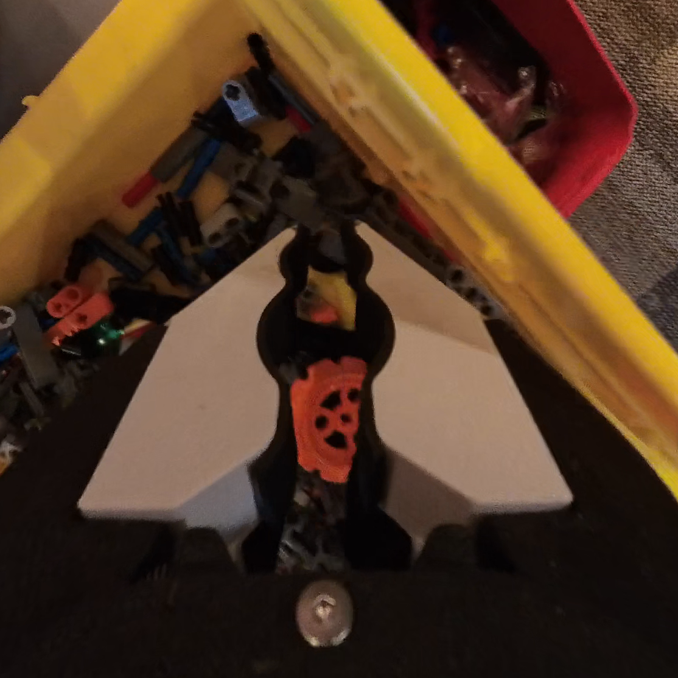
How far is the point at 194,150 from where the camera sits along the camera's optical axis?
158 millimetres

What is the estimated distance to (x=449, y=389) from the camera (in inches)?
3.28

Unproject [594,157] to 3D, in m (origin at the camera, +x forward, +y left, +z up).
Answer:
(0.585, -0.316, 0.227)

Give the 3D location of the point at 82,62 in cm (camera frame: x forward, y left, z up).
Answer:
(11.2, 6.4, 6.9)

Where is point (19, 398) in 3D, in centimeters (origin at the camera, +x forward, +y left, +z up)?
(17.6, 11.3, -1.9)

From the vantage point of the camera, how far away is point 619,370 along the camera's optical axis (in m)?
0.089

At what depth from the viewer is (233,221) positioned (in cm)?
16.2

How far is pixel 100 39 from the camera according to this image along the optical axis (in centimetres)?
11.0

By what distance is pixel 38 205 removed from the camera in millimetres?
131

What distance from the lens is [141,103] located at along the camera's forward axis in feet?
0.405

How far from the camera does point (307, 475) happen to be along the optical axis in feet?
0.602

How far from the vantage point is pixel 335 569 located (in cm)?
18.8
